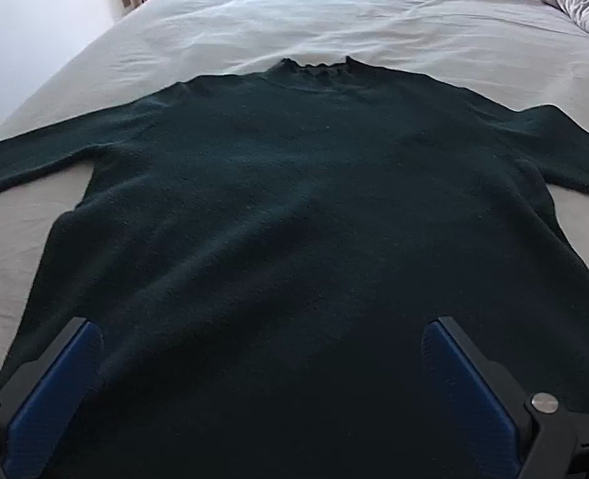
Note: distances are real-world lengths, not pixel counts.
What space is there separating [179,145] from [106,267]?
6.23 inches

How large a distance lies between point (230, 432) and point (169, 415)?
3.8 centimetres

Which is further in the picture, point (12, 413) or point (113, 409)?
point (113, 409)

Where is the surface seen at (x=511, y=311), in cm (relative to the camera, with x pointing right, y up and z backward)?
(15.3, -5.3, -24.1)

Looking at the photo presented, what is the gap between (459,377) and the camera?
9.1 cm

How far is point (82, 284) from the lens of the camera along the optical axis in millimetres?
271

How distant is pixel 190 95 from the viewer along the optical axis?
17.71 inches

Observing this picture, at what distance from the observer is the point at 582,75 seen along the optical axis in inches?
20.34

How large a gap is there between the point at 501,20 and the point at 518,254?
71.0 centimetres

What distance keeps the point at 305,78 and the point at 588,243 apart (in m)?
0.382

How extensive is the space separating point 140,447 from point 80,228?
0.199 metres

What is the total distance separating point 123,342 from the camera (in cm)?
24.0

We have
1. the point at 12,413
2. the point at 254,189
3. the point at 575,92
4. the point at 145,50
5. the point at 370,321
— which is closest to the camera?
the point at 12,413

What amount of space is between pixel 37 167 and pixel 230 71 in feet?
0.974

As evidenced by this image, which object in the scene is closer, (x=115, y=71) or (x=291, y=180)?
(x=291, y=180)

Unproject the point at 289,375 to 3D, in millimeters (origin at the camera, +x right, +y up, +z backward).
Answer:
(-2, -82, -225)

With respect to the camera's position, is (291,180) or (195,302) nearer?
(195,302)

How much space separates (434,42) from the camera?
0.577 m

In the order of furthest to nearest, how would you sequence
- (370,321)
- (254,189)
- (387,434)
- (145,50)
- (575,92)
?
(145,50) > (575,92) > (254,189) > (370,321) > (387,434)

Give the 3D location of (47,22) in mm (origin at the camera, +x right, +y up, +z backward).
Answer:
(-1074, 935, -1258)

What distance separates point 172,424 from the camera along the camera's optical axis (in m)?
0.204

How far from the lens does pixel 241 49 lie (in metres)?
0.565

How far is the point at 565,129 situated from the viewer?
0.370 m
